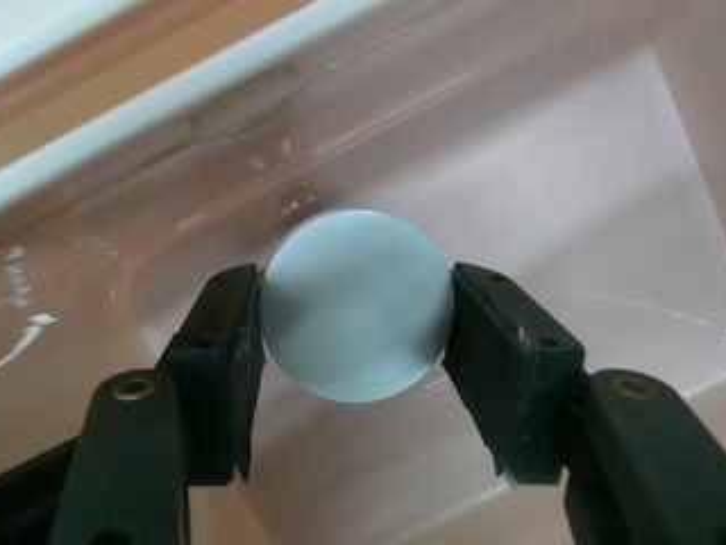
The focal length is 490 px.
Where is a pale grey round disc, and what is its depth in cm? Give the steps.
Pixel: (355, 307)
Edge pixels: (356, 210), (356, 403)
Span in pixels = 403 - 210 = 193 px
Physical span ≈ 3.9 cm
Depth = focal length × physical span / span in pixels = 490 × 3.9 / 193 = 9.9 cm
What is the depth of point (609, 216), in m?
0.176
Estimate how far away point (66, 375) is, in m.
0.177
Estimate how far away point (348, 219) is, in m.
0.093
